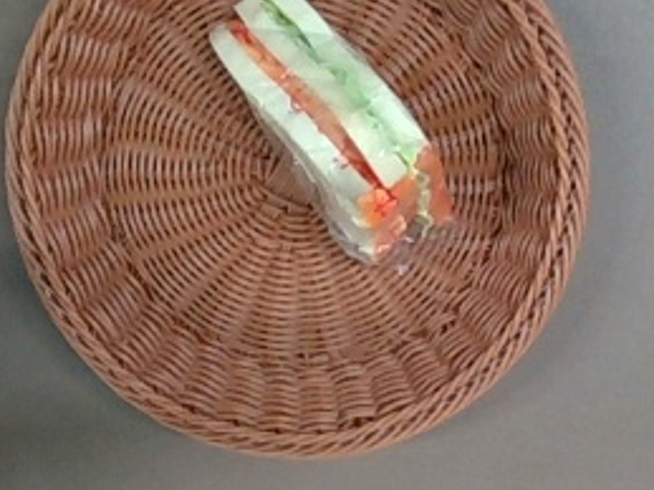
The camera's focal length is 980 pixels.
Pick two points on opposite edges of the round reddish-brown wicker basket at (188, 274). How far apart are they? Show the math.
True span ≈ 29.1 cm
Edges: (8, 161), (587, 161)
Span in the image = 587 − 8 = 579 px
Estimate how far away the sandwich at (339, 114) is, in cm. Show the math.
True span ≈ 5.0 cm
Edges: (289, 147), (384, 85)
Span in the image = √((384 − 289)² + (147 − 85)²) = 113 px
Distance = focal length × true span ÷ span in the image = 980 × 5.0 ÷ 113 = 43.4 cm
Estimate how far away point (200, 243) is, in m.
0.54
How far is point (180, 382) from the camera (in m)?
0.54
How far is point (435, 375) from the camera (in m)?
0.53
